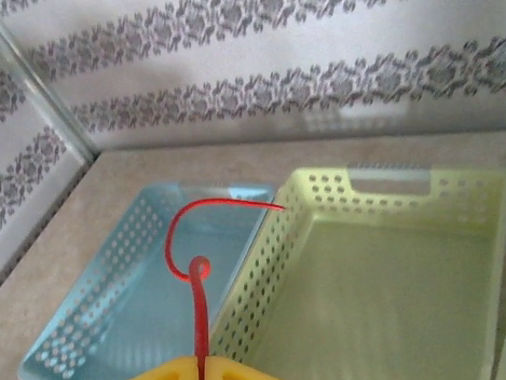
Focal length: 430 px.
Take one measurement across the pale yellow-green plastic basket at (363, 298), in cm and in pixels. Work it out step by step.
Real size: about 21.1 cm
Edges: (226, 300), (495, 325)
Size in pixels = sqrt((495 - 226)^2 + (325 - 300)^2) = 270 px
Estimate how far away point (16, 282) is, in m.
0.726
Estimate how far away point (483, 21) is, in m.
0.443
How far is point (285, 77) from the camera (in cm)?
60.1
